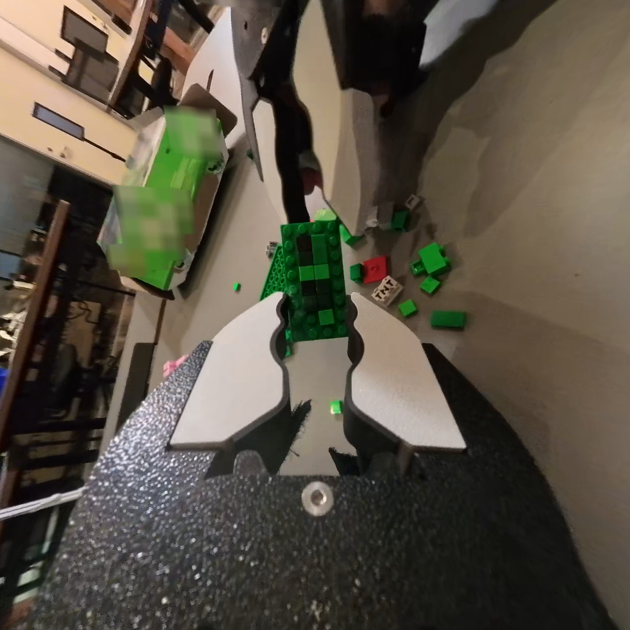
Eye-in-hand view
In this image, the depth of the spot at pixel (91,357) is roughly 112.3 inches.
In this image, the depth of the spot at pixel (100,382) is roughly 107.4 inches.
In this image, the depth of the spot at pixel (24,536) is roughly 45.0 inches.
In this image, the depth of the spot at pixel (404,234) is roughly 6.6 inches.
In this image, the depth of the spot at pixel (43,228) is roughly 111.4 inches.
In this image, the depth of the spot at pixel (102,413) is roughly 117.7 inches.
